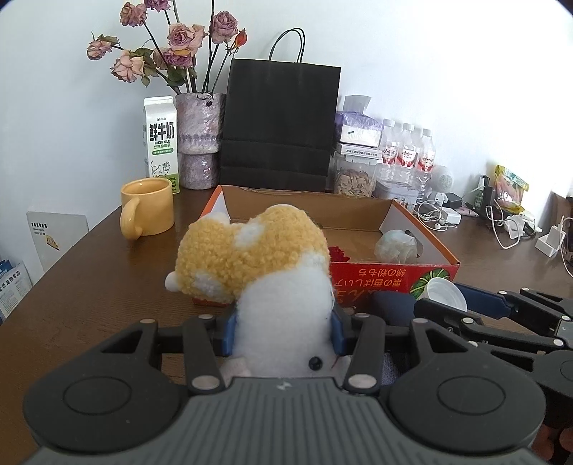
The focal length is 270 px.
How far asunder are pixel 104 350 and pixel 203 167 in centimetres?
61.1

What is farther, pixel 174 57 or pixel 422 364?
pixel 174 57

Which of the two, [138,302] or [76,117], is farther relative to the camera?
[76,117]

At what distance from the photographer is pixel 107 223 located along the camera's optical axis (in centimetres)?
44.3

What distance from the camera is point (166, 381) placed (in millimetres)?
55

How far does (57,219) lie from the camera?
2.573ft

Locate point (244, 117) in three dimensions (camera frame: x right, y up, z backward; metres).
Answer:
(-0.093, 0.278, -0.564)

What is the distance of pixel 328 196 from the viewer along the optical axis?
1.553 feet

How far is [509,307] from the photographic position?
0.140m

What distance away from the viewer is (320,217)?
492 mm

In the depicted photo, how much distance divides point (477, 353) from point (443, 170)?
2.510ft

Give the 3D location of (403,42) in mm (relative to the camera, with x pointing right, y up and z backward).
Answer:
(330, 550, -541)

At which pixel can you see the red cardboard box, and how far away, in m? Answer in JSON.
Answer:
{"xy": [380, 283], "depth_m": 0.287}

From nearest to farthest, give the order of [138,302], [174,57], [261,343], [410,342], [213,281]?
1. [410,342]
2. [261,343]
3. [213,281]
4. [138,302]
5. [174,57]

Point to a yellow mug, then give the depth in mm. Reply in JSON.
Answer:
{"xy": [149, 207], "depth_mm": 395}

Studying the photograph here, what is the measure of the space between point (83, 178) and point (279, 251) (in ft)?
3.073

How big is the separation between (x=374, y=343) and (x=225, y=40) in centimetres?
58.7

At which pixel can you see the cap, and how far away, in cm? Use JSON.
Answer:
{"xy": [446, 292], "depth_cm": 17.6}

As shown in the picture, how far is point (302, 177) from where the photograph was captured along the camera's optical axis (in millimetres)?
622

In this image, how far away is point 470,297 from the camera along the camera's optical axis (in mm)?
169
